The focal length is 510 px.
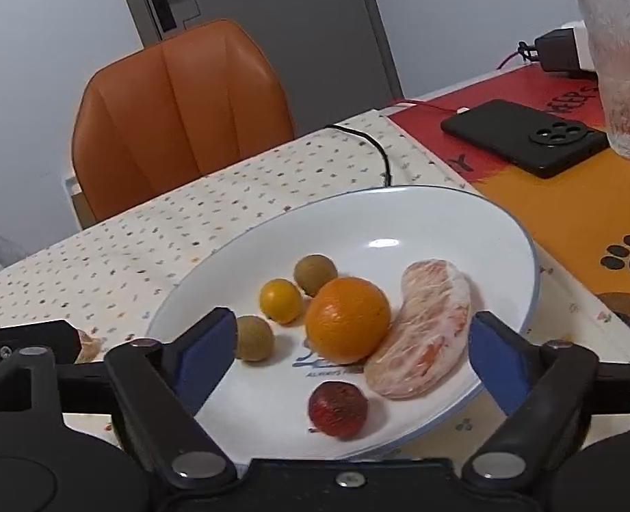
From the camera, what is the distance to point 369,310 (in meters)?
0.231

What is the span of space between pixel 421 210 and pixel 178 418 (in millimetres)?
245

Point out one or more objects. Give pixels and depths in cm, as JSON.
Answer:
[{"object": "plate", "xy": [405, 217], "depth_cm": 30.3}]

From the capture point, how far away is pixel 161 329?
274mm

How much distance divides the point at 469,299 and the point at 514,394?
13.9 centimetres

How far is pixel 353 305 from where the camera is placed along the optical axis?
23.2 cm

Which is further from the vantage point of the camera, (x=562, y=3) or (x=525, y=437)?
(x=562, y=3)

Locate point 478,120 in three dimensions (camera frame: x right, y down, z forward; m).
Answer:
(0.151, -0.124, 0.444)

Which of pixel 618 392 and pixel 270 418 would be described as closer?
pixel 618 392

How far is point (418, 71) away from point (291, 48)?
0.492m

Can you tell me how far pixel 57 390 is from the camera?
0.249 feet

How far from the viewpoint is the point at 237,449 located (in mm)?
207

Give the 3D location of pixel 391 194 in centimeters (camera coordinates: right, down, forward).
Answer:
(4.7, -3.8, 31.1)

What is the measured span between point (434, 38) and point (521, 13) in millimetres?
524

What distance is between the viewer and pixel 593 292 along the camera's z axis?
0.235m

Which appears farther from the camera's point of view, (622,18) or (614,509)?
(622,18)

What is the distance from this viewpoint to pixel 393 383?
21.2 centimetres

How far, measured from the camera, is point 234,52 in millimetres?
939
